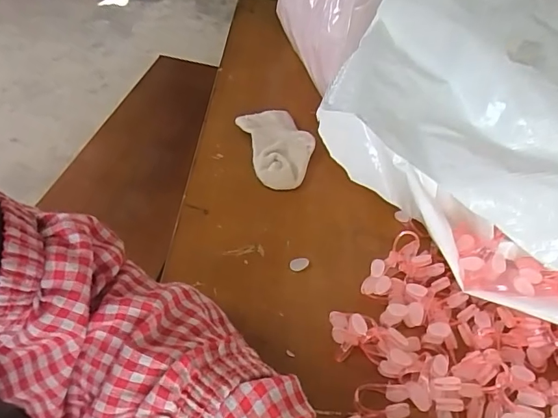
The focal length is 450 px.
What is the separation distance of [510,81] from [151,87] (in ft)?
2.653

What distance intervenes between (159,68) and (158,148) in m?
0.261

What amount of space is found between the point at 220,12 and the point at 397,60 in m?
2.134

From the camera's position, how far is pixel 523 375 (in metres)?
0.320

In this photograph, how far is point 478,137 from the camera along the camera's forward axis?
0.292 meters

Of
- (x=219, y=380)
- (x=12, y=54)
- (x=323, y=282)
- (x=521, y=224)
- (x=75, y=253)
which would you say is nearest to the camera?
(x=219, y=380)

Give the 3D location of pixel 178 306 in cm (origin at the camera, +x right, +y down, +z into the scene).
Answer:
(-5.9, 5.8, 26.9)

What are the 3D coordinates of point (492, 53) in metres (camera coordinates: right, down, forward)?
(0.137, -0.100, 0.292)

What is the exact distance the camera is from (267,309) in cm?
35.3

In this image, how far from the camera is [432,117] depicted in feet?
0.976

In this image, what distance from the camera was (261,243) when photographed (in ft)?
1.307

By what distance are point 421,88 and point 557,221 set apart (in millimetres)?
118

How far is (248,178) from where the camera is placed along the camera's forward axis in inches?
17.82

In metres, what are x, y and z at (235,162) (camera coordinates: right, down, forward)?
(-0.045, -0.048, 0.471)

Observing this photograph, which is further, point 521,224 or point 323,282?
point 323,282

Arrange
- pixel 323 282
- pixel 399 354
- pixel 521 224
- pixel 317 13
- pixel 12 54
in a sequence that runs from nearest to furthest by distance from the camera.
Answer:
pixel 521 224 < pixel 399 354 < pixel 323 282 < pixel 317 13 < pixel 12 54

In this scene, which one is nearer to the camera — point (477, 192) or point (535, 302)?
point (477, 192)

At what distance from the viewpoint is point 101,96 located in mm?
1619

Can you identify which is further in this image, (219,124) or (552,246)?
(219,124)

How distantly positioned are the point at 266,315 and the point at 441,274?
14.9cm

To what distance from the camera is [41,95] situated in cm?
162.8

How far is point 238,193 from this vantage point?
0.434 meters

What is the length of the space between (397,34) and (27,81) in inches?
67.31
